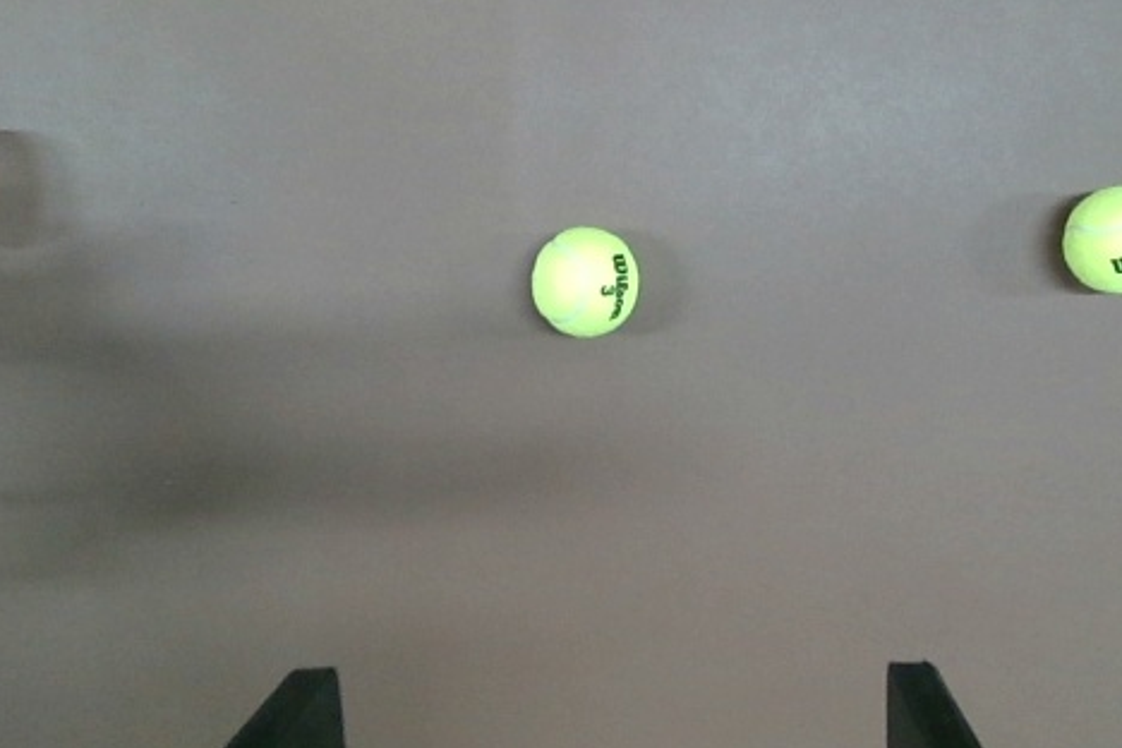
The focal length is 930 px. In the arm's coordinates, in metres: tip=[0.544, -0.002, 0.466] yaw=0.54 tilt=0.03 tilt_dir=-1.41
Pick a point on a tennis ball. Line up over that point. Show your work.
Tennis ball: pixel (583, 269)
Going straight down, the gripper lands at: (662, 332)
Error right in the image ≈ -0.045 m
Error up in the image ≈ 0.047 m
Image right, in the arm's axes = (cos(yaw), sin(yaw)) = (cos(0.54), sin(0.54)) = (0.858, 0.514)
Image up, in the arm's axes = (-sin(yaw), cos(yaw)) = (-0.514, 0.858)
Move = error right * image right + error up * image up = -0.045 * (0.858, 0.514) + 0.047 * (-0.514, 0.858) = (-0.063, 0.017) m
Goal = tip + move = (0.544, -0.002) + (-0.063, 0.017) = (0.481, 0.015) m
Distance to move = sqrt((-0.063)^2 + 0.017^2) = 0.065 m
Lined up before the move (within 0.02 m)? 0.065 >= 0.02, so no
